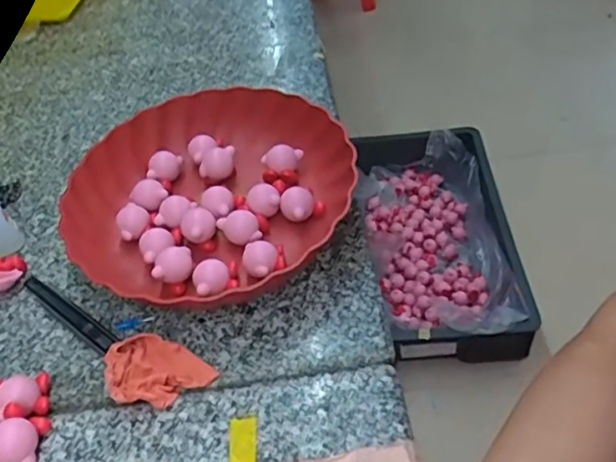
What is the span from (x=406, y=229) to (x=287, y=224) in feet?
3.093

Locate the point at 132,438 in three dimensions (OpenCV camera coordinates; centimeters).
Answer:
(-11.8, 14.0, 39.5)

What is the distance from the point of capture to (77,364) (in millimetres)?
448

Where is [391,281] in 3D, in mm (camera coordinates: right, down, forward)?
(188, 114, 1323)

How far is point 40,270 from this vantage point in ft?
1.697

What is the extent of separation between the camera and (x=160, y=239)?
490 mm

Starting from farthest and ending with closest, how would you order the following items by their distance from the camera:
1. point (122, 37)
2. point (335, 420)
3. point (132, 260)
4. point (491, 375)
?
point (491, 375), point (122, 37), point (132, 260), point (335, 420)

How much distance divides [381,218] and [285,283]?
3.385ft

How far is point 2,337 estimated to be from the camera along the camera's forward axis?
47.6cm

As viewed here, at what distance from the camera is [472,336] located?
1120 millimetres

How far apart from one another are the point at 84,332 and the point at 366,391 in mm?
222

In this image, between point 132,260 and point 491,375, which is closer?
point 132,260

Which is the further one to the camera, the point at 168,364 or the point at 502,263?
the point at 502,263

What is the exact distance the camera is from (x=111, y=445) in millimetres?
393

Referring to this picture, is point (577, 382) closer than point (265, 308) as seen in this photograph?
Yes

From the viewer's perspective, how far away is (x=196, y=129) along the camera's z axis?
0.596 meters

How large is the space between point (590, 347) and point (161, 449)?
0.280 m

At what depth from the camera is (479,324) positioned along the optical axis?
1117mm

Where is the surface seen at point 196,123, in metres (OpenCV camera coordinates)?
(-0.113, -0.109, 0.595)

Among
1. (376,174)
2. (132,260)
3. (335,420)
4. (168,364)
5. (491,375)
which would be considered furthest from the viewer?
(376,174)

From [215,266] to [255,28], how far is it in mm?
423

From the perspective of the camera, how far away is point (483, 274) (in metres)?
1.326

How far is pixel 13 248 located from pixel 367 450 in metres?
0.370
